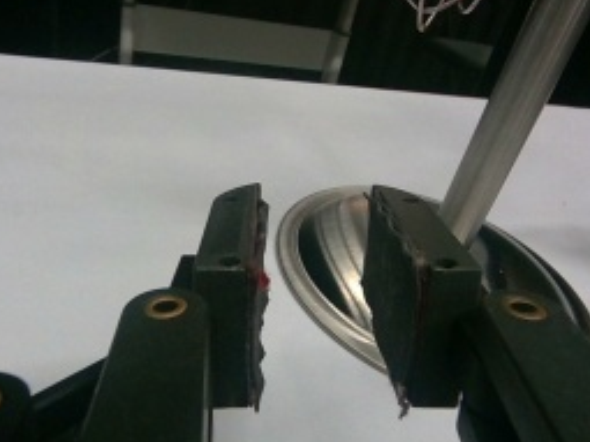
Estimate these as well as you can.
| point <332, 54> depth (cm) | 173.2 |
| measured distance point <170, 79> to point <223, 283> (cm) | 33.7 |
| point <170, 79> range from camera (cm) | 37.8 |
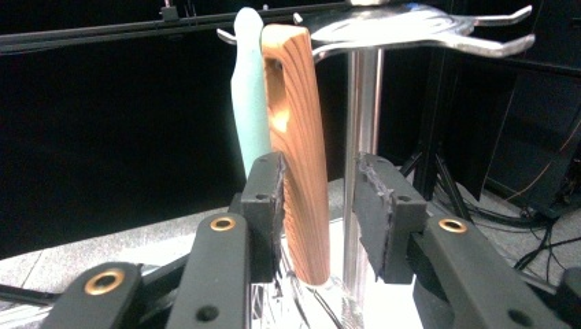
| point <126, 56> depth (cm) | 103.5 |
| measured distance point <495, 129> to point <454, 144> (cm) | 22.1 |
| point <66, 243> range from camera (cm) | 130.5 |
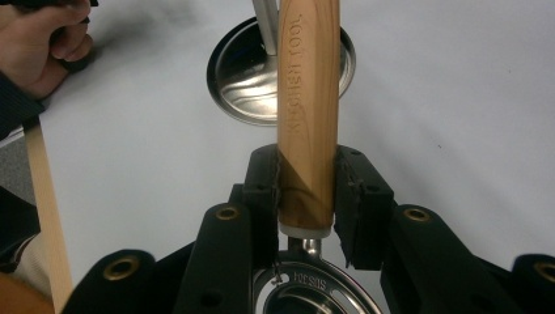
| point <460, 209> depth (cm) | 20.1 |
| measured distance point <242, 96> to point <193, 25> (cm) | 13.1 |
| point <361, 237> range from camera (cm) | 7.7 |
